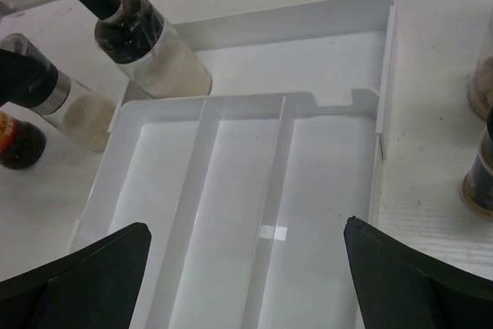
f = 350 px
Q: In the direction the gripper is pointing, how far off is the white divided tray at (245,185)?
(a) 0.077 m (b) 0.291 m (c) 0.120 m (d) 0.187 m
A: (c)
